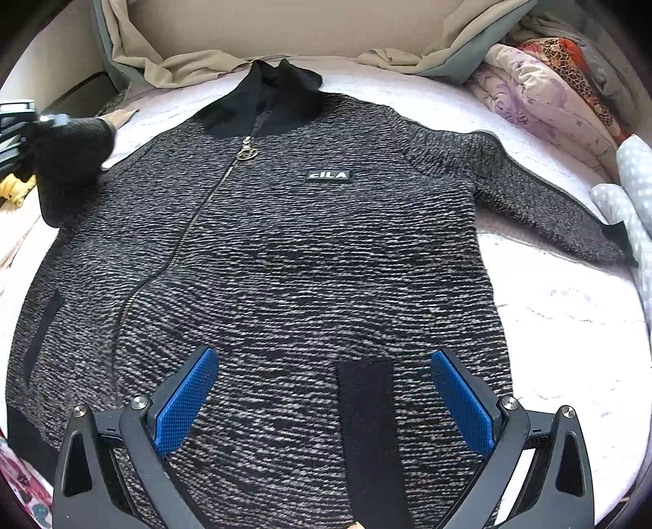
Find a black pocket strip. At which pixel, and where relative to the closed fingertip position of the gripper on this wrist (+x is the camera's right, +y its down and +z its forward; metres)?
[367, 431], offset (0.020, 0.039, -0.025)

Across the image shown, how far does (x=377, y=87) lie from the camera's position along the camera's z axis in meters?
0.407

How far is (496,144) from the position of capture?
227 mm

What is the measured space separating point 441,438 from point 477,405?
5.7cm

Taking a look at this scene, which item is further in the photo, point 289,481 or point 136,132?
point 136,132

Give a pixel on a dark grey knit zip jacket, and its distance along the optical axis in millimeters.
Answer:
(310, 252), 175 millimeters

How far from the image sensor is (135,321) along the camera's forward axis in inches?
5.04

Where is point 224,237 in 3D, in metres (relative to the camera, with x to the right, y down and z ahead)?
(-0.083, -0.033, 0.198)

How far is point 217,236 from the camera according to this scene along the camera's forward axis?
20.1 cm

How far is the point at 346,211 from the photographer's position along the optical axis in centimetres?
19.5

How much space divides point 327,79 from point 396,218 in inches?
19.01

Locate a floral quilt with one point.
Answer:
(542, 94)

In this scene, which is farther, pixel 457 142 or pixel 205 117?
pixel 205 117

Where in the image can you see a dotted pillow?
[628, 183]

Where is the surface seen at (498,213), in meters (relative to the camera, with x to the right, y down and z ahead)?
(0.168, -0.061, 0.192)

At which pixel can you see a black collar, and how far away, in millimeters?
[269,98], 354 millimeters

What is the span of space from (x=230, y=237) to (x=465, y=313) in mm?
183

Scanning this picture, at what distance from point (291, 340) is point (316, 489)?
83 mm

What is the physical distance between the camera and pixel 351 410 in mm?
110

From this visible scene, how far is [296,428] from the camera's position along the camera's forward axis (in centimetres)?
10.5

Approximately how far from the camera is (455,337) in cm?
13.0

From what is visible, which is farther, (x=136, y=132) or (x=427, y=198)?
(x=136, y=132)
